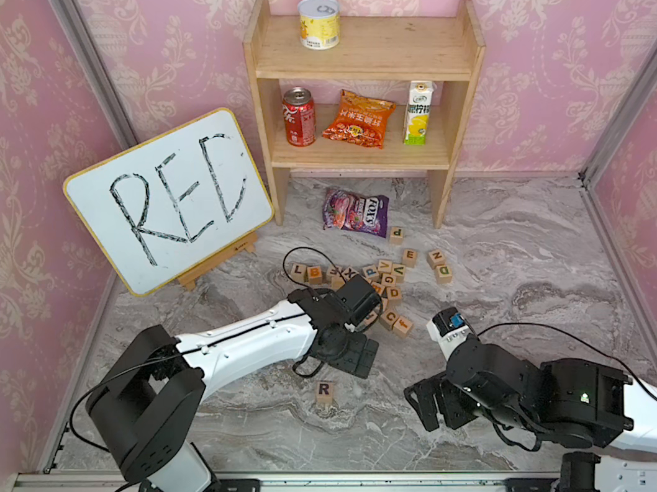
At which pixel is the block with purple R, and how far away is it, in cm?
(325, 392), 84.4 cm
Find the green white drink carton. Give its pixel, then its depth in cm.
(418, 111), 92.4 cm
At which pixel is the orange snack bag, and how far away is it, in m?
(363, 120), 0.987 m
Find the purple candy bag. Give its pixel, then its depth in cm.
(342, 209), 111.1 cm
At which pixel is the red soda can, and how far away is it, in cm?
(299, 109), 90.6 cm
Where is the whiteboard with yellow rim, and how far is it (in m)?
(165, 205), 0.916 m
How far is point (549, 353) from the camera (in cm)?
92.7
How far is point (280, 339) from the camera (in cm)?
55.4
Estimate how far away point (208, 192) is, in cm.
96.4
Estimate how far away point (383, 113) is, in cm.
101.2
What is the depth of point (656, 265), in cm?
101.4
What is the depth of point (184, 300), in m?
0.998
